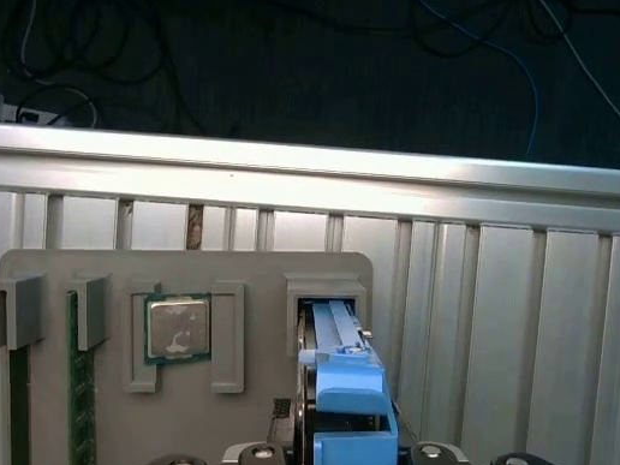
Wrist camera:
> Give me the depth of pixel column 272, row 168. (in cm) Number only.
27.0
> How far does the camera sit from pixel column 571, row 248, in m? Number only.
0.274
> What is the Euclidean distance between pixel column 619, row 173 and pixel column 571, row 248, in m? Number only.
0.051
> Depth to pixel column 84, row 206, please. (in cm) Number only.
26.9
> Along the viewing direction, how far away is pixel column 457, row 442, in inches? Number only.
10.9
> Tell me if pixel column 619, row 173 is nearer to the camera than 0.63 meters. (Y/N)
Y.
